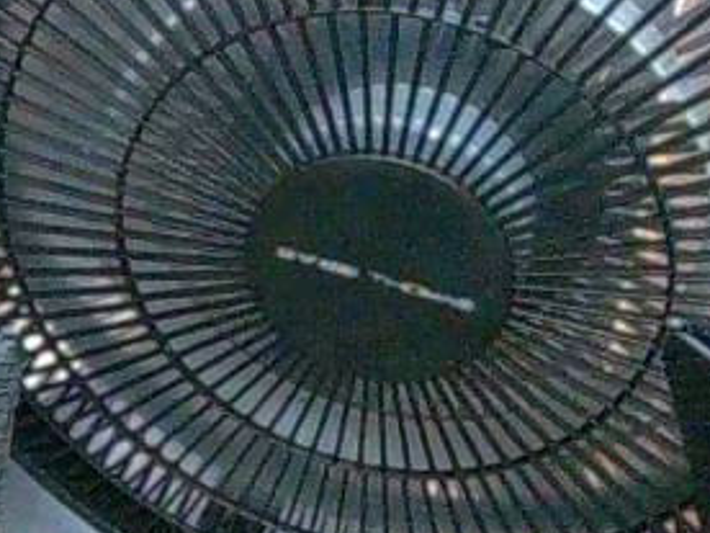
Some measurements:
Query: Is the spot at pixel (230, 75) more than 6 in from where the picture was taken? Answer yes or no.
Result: yes
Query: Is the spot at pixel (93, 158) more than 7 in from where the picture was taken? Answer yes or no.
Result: yes
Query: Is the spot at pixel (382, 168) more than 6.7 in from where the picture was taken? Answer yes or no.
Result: yes
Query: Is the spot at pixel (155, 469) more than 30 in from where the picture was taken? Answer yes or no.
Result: no
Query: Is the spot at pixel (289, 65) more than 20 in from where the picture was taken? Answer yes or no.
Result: no
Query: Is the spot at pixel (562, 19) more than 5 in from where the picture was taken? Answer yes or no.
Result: yes
